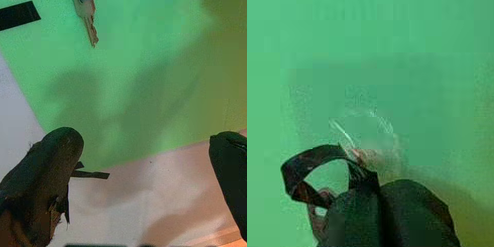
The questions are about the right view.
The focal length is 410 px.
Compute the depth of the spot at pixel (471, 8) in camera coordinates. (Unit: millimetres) The camera is 85 millimetres from the spot at pixel (471, 8).
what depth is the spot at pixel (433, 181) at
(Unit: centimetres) 10.4 centimetres or so.
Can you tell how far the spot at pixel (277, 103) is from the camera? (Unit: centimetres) 12.7 centimetres or so.
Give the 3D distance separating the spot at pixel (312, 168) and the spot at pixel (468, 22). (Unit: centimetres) I get 5.0 centimetres.
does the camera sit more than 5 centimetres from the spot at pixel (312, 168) Yes
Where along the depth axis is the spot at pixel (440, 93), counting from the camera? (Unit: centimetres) 9.5 centimetres or so.
